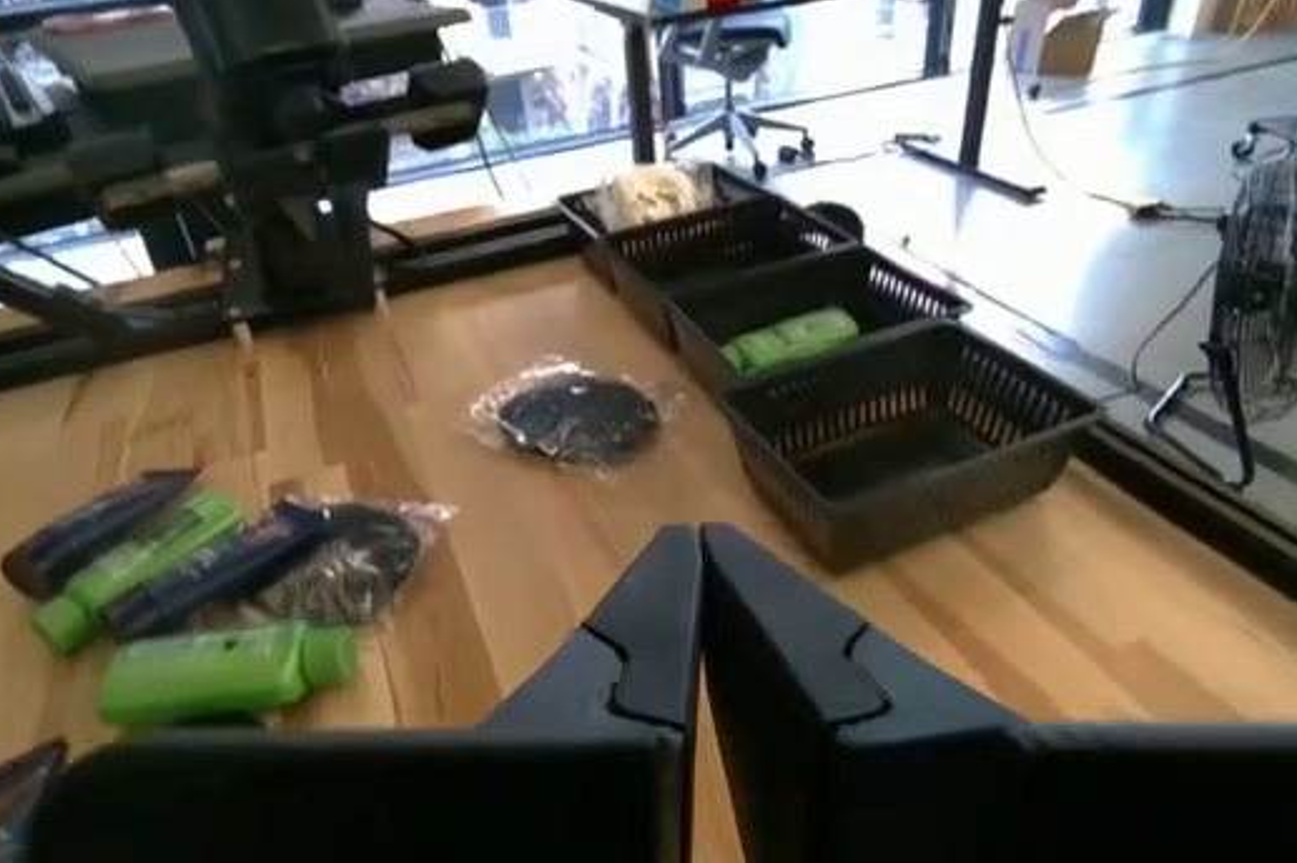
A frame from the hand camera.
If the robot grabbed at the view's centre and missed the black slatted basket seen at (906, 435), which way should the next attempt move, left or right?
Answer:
right
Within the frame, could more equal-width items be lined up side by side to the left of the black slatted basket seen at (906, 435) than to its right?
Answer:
yes
